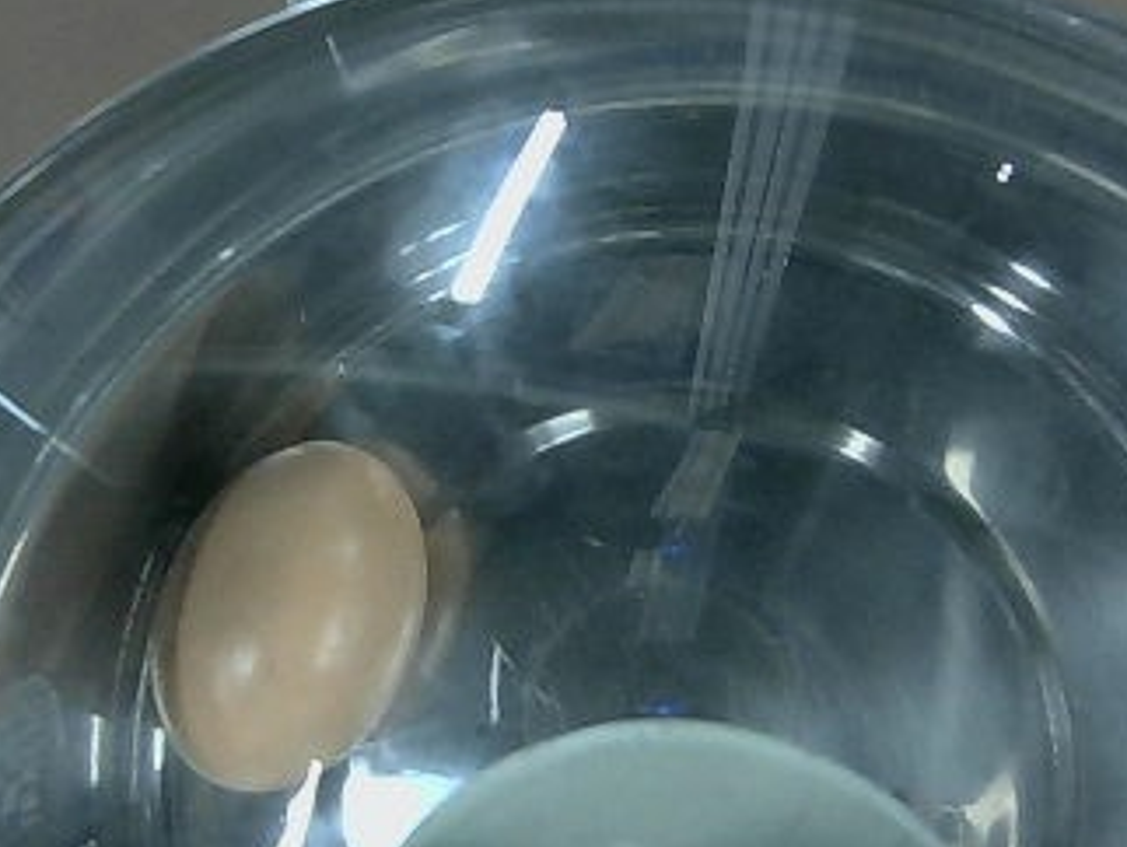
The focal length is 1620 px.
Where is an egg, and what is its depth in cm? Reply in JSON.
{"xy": [295, 589], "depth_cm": 25.5}
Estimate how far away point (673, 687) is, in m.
0.290
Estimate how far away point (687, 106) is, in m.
0.220
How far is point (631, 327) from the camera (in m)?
0.265
